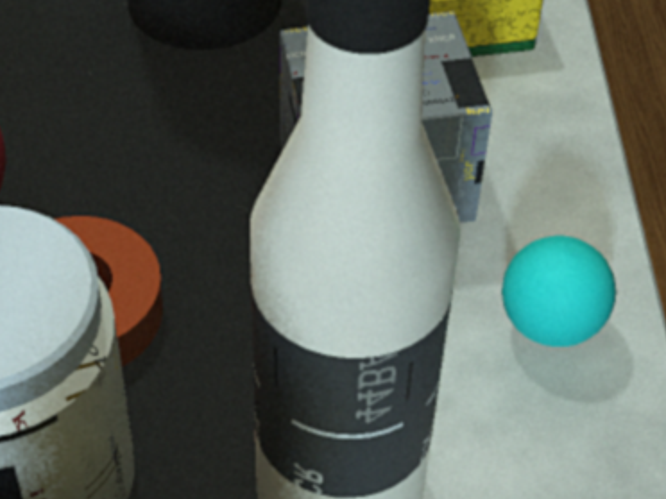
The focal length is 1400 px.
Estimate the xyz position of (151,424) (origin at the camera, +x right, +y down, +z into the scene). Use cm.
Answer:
(-6.8, 6.6, 52.1)

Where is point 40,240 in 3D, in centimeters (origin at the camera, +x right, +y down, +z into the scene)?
(-9.2, -0.3, 43.7)

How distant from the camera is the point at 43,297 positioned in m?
0.422

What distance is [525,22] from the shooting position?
65.4 centimetres

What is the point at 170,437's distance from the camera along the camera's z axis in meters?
0.517

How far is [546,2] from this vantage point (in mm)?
695

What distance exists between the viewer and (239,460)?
1.678 feet

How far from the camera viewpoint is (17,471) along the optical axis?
427 millimetres

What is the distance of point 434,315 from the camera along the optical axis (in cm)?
40.3

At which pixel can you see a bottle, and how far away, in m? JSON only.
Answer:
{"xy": [353, 260], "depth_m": 0.376}

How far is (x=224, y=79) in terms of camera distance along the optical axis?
0.651 meters
